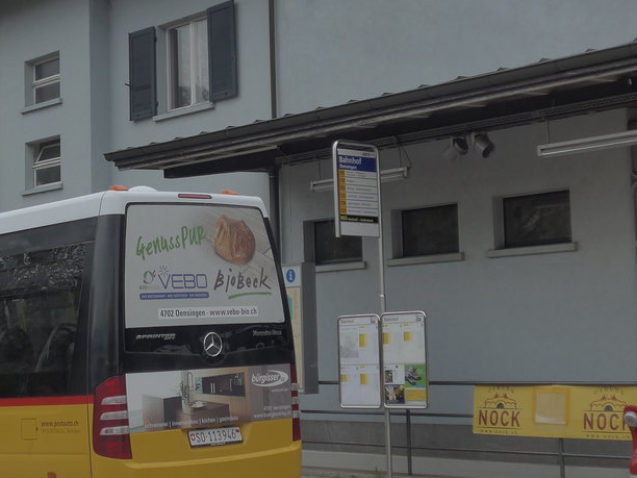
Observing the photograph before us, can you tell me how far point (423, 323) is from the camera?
13.6 metres

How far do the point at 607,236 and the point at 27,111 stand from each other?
12.5m

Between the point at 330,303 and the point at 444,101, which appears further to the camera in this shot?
the point at 330,303

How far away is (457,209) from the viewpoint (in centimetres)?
1501

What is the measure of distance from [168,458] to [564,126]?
6.11 metres

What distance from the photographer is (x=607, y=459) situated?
13.0m

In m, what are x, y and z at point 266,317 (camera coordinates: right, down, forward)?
(-0.41, 0.62, 10.56)

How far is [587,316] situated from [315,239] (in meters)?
4.32

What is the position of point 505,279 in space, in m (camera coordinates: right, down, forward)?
(2.00, 0.43, 14.51)

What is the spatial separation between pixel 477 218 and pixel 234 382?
5.35 metres

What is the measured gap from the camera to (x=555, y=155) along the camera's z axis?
1327 centimetres

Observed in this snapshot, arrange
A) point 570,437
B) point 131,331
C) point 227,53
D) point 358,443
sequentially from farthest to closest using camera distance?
point 227,53 > point 358,443 > point 570,437 > point 131,331

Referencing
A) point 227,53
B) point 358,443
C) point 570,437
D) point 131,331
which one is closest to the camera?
point 131,331

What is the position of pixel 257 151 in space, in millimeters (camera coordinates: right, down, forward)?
(-715, -1028, 15544)

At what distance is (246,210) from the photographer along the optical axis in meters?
10.6

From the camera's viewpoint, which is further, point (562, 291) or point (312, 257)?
point (312, 257)

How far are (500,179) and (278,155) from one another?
10.3 feet

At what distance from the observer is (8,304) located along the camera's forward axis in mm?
10152

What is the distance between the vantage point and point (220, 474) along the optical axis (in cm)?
983

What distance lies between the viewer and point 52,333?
9.73m

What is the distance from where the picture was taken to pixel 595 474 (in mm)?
13134

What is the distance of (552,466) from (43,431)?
5947 millimetres

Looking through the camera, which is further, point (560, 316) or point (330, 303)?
point (330, 303)
